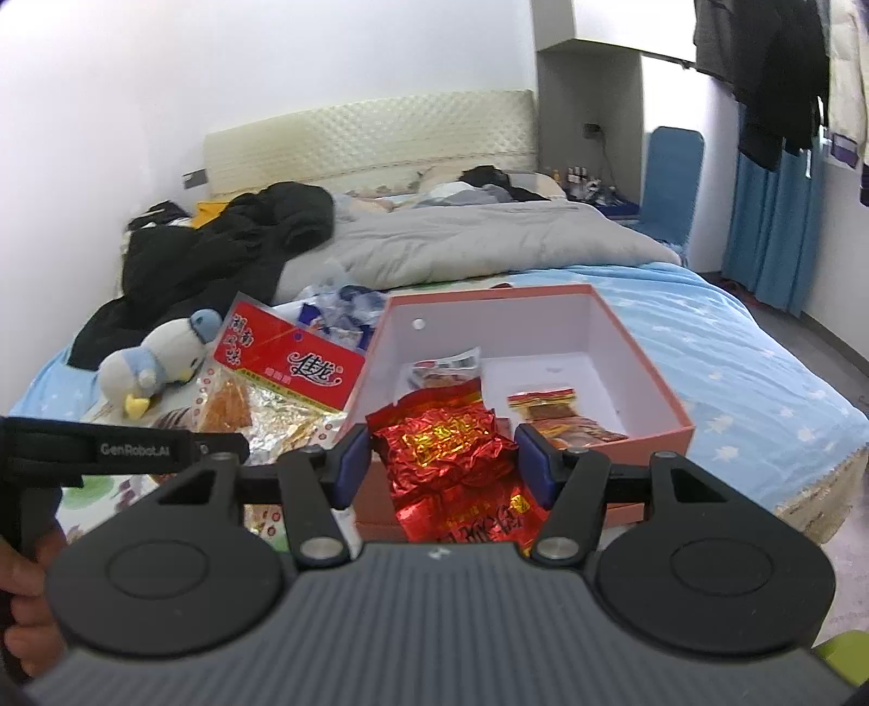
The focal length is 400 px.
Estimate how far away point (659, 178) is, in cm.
156.2
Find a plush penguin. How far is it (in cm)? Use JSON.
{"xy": [170, 354], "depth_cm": 57.2}
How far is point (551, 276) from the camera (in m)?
0.87
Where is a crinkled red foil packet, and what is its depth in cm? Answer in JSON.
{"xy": [457, 486], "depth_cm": 12.1}
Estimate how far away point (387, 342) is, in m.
0.53
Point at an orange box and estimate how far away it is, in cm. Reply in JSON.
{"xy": [538, 336], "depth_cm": 59.9}
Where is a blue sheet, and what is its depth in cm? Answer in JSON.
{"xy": [774, 427], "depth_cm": 39.4}
